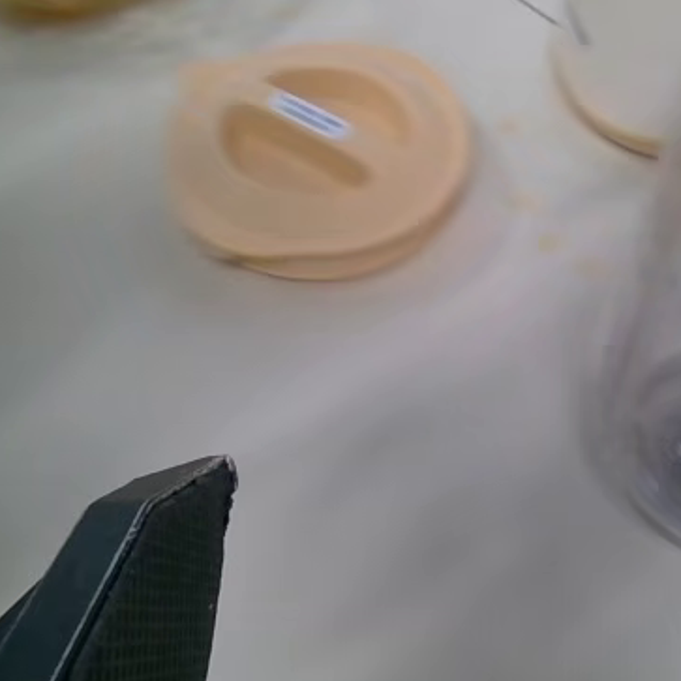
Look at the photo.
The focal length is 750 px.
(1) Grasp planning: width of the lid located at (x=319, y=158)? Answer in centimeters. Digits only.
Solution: 12.5
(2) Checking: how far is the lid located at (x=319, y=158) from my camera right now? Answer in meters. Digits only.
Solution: 0.311
